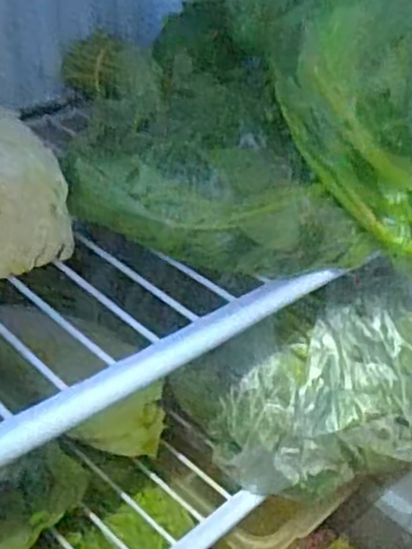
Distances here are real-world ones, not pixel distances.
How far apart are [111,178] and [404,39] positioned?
0.520 feet

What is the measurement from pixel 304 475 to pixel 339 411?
0.05 m

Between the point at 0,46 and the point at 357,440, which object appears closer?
the point at 357,440

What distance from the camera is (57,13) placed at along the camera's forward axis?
53.0 cm

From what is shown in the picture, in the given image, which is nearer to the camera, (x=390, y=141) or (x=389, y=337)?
(x=390, y=141)

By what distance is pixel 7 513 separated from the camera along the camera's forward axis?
0.35m

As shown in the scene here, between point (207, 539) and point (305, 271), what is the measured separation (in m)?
0.19

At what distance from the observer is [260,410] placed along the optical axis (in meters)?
0.42

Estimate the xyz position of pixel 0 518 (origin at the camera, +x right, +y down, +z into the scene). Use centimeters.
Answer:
(-10.4, 12.4, 34.4)

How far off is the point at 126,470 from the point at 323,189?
0.26m

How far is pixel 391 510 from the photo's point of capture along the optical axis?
620 mm

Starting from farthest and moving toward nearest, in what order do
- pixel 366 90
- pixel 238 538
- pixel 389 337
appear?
pixel 238 538 → pixel 389 337 → pixel 366 90

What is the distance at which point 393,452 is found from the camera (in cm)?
43.4

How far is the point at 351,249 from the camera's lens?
358 millimetres

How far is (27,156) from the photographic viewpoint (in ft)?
1.16

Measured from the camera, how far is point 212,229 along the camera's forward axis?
348 millimetres

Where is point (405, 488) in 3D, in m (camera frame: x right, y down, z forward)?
(0.188, 0.202, 0.618)

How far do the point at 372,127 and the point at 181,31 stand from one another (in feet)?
0.52

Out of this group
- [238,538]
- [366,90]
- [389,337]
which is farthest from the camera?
[238,538]

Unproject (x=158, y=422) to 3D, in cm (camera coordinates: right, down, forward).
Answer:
(-3.3, 10.2, 46.6)

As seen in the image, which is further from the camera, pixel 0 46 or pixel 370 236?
pixel 0 46

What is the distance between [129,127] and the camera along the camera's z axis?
0.47 m

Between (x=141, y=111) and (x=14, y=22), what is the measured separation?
0.402ft
